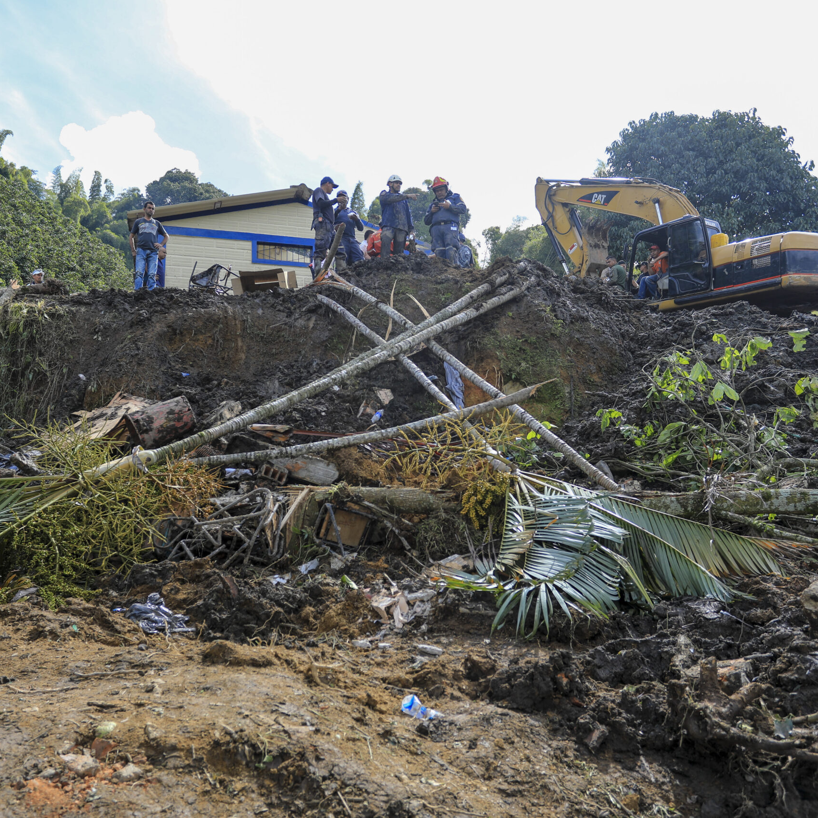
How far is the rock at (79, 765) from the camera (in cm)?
201.8
